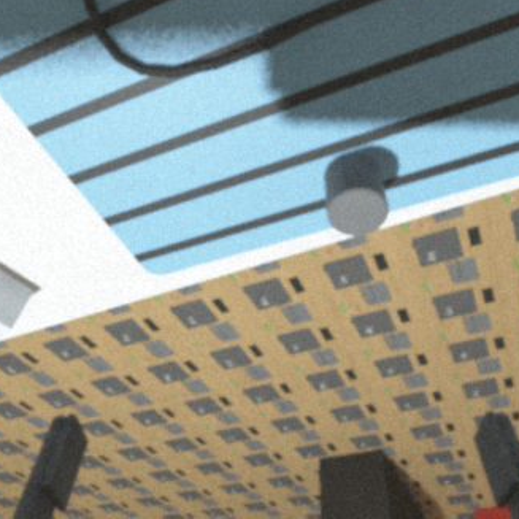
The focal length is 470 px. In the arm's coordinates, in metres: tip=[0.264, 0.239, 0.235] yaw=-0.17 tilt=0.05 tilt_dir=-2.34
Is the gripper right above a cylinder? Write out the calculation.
Cylinder: pixel (354, 194)
Going straight down, the gripper lands at: (289, 122)
Offset right in the picture ≈ 0.031 m
Offset up in the picture ≈ -0.018 m
Picture right, in the arm's axes = (cos(yaw), sin(yaw)) = (cos(-0.17), sin(-0.17)) = (0.986, -0.169)
Picture up, in the arm's axes = (-sin(yaw), cos(yaw)) = (0.169, 0.986)
Move = offset right · picture right + offset up · picture up = 0.031 · (0.986, -0.169) + (-0.018) · (0.169, 0.986) = (0.028, -0.023) m
Target = tip + move = (0.264, 0.239) + (0.028, -0.023) = (0.292, 0.216) m
Length of the move = √(0.028² + (-0.023)²) = 0.036 m
Lined up (within 0.02 m)? 0.036 ≥ 0.02, so no
